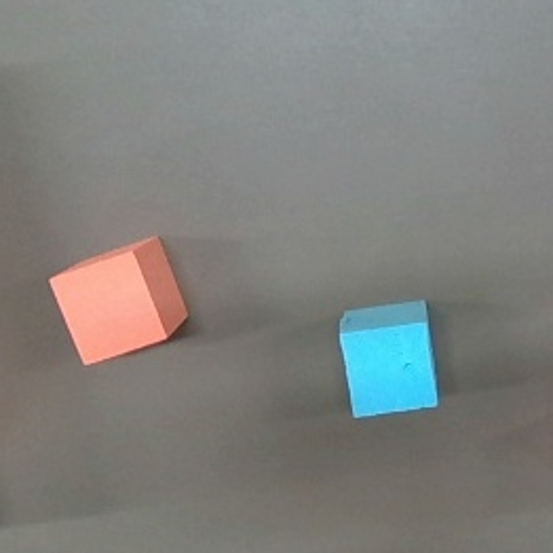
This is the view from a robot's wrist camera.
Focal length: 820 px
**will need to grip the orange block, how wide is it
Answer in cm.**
I'd estimate 7.7 centimeters.

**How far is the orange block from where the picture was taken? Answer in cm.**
Estimated at 53.0 centimeters.

